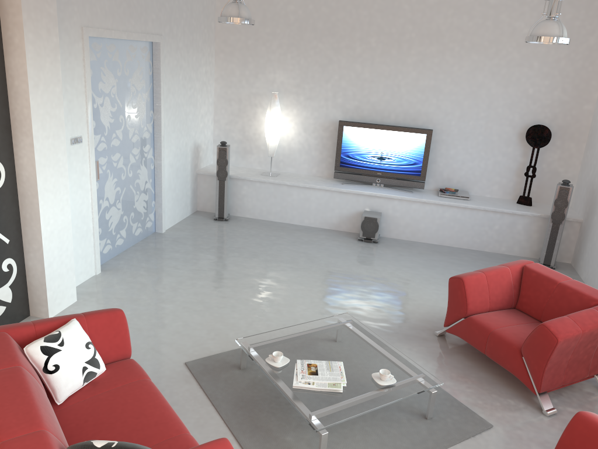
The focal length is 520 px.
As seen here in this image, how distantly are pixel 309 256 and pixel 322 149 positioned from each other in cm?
212

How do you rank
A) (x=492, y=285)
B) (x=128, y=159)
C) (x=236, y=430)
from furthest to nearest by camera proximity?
(x=128, y=159) > (x=492, y=285) > (x=236, y=430)

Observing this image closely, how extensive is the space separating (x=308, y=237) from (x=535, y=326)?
352cm

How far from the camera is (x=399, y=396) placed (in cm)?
352

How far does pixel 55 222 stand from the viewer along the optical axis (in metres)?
4.62

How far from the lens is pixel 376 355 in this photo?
3992 millimetres

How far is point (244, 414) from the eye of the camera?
12.0ft

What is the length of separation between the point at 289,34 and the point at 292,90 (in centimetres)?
81

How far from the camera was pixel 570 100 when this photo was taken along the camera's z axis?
706cm

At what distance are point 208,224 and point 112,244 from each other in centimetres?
172

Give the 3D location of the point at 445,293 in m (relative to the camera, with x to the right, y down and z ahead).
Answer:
(1.66, 0.78, 5.86)

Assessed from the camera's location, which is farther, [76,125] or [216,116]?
[216,116]

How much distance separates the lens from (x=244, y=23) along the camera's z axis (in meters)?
5.48

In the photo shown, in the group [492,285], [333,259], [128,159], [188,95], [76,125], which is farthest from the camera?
[188,95]

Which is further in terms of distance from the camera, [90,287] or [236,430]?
[90,287]

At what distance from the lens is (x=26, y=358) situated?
120 inches

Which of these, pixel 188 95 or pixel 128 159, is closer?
pixel 128 159

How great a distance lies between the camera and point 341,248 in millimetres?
7031

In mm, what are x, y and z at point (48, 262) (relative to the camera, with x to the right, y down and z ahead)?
(-2225, 340, 4604)

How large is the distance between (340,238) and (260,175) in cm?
161

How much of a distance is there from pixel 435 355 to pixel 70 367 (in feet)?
9.85

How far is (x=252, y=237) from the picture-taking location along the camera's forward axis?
23.6 feet

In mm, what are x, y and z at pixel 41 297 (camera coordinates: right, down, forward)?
(-2323, 655, 4667)
